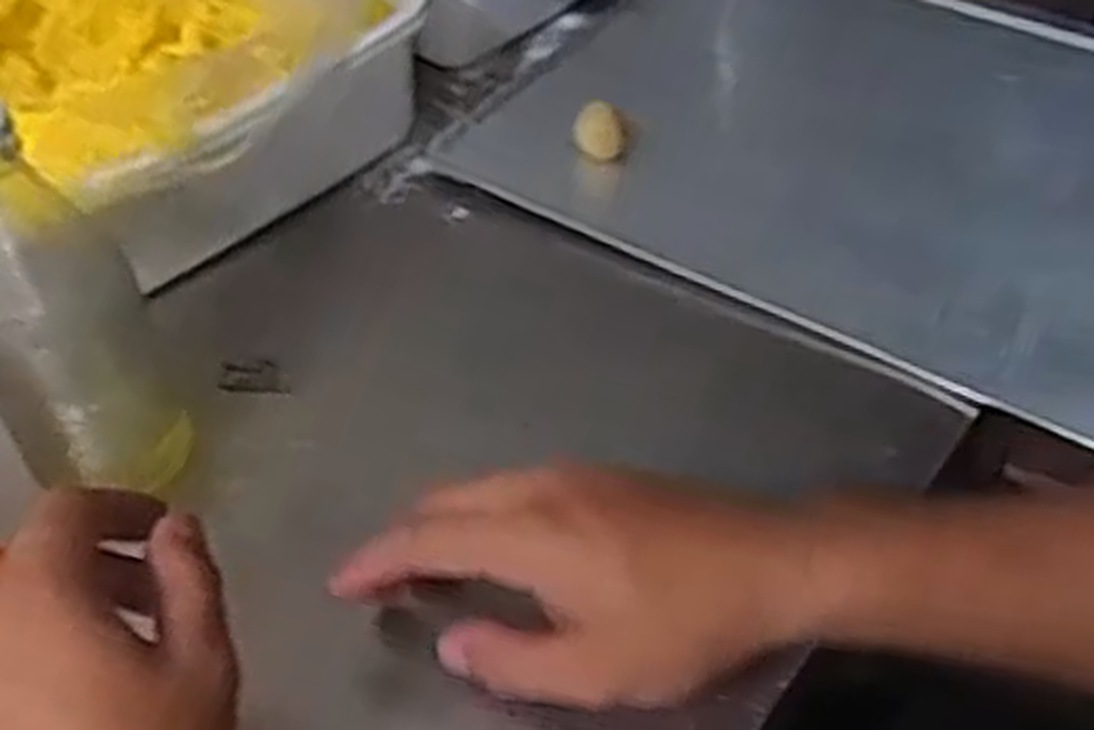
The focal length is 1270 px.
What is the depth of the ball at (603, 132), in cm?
67.9
